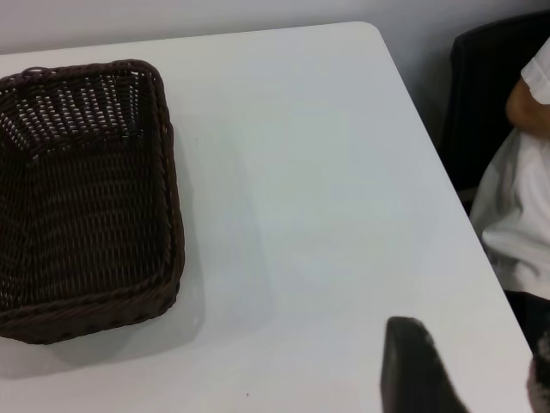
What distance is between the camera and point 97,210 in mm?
563

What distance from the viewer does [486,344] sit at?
1.619 ft

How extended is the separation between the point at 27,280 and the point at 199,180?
0.673 ft

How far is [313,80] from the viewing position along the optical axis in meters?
0.70

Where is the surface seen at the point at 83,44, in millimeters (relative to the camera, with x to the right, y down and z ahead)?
(-267, -239, 755)

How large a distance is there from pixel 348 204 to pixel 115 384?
300mm

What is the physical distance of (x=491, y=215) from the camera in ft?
2.71

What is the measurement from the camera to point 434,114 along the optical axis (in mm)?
996

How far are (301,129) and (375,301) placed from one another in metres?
0.24

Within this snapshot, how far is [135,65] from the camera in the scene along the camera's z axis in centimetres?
57.3

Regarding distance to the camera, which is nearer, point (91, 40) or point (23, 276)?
point (23, 276)

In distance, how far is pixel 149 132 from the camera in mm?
607

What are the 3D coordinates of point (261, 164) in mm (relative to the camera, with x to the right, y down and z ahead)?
(-11, -55, 615)

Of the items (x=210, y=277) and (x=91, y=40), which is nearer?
(x=210, y=277)

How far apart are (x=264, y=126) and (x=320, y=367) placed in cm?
30.6

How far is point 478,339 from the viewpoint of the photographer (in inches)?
19.56
